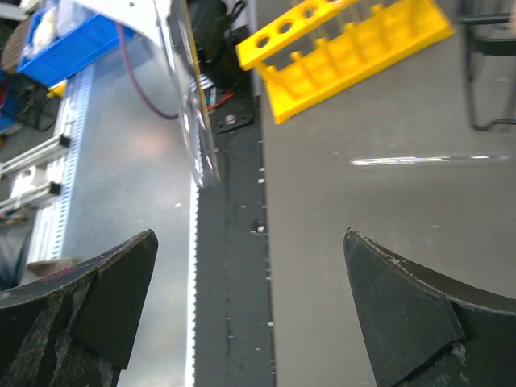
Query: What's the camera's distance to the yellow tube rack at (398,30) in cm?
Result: 38.3
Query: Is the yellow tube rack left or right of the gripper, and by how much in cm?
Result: right by 17.7
